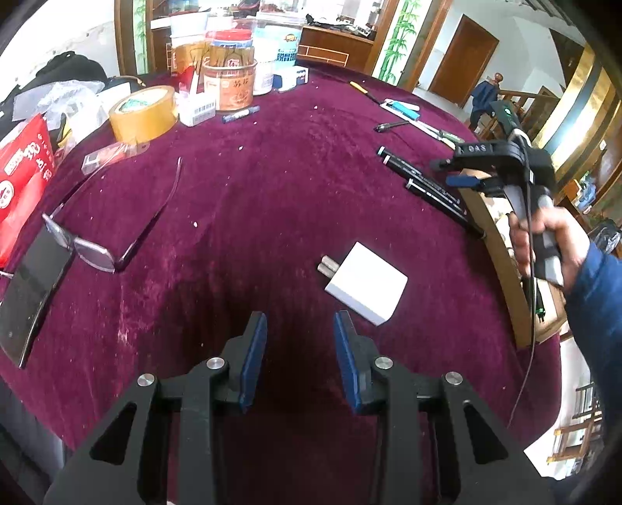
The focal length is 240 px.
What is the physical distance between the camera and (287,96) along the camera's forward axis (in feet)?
1.25

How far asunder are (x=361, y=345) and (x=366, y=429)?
123mm

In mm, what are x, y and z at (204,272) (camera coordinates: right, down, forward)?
(-79, 15, 189)

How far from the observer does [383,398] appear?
2.49 inches

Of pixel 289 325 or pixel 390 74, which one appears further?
pixel 390 74

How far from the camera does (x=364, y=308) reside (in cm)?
18.2

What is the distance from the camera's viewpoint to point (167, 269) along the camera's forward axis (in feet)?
0.60

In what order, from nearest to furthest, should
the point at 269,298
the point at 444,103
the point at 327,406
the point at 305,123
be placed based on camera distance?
the point at 327,406
the point at 269,298
the point at 305,123
the point at 444,103

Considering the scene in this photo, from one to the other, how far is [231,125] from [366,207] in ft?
0.73

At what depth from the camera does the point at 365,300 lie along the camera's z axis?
0.18 m

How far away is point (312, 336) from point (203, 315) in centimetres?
8.7

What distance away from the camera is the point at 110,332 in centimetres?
14.4

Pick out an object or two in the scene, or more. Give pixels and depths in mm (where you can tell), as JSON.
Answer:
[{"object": "white charger", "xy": [367, 288], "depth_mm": 183}, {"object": "tape roll", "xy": [142, 113], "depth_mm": 230}, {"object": "phone", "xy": [31, 280]}, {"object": "wooden box", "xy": [502, 256], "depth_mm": 246}, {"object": "markers", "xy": [428, 187], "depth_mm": 293}]

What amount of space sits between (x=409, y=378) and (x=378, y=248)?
0.18m

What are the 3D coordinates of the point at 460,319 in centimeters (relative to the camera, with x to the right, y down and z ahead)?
(17.8, 7.1, 21.3)

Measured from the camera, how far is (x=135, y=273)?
0.17 meters

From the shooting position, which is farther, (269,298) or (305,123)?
(305,123)

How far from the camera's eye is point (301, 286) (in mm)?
202
